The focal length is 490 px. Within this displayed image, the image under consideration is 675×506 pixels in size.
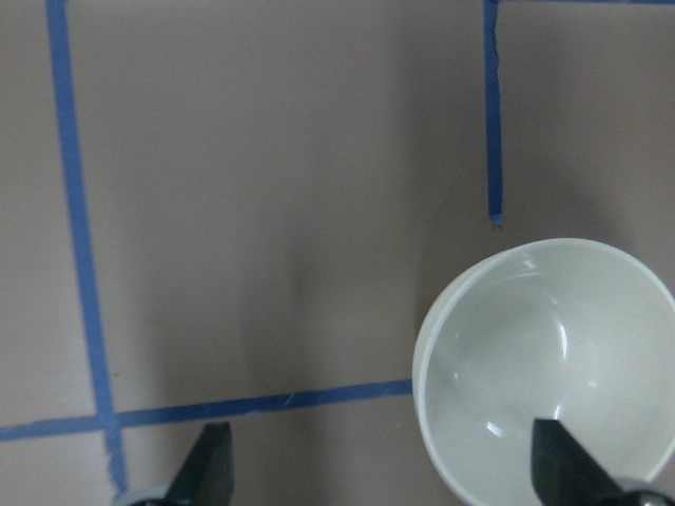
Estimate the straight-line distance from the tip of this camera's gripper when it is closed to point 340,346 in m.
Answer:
0.14

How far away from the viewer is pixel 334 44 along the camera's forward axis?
0.28 m

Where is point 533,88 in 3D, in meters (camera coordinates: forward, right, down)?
(0.300, 0.118, -0.103)

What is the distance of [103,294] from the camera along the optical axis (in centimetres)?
27.2

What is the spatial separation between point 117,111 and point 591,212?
290 mm

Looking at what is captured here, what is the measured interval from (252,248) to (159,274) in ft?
0.18

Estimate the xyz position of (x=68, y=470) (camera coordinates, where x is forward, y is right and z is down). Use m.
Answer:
(0.278, -0.155, 0.123)

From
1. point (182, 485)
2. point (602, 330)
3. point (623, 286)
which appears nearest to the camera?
point (182, 485)

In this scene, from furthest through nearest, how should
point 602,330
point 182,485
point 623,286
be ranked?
point 602,330, point 623,286, point 182,485

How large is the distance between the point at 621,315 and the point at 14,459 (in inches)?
13.83

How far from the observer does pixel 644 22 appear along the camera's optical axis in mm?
308

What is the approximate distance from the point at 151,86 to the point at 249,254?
0.11m

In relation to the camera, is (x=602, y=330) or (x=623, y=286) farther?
(x=602, y=330)

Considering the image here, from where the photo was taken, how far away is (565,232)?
31.2cm

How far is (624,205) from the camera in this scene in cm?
31.6

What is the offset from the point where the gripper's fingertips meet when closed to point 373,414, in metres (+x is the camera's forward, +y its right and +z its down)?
(0.141, 0.008, 0.041)

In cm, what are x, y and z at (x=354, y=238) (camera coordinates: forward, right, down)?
(29.1, 0.9, -1.0)

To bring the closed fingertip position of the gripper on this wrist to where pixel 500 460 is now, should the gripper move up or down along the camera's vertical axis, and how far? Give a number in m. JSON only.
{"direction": "down", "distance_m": 0.062}

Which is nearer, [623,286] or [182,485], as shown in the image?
[182,485]

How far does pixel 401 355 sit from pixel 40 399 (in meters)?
0.21

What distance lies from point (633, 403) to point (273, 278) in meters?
0.22

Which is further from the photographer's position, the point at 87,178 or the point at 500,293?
the point at 500,293

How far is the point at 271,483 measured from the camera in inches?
11.63

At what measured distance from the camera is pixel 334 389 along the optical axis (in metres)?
0.30

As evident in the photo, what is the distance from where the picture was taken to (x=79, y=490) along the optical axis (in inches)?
11.00

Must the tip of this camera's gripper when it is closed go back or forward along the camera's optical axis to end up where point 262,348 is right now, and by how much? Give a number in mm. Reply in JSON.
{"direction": "forward", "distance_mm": 127}

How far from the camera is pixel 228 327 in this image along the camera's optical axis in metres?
0.28
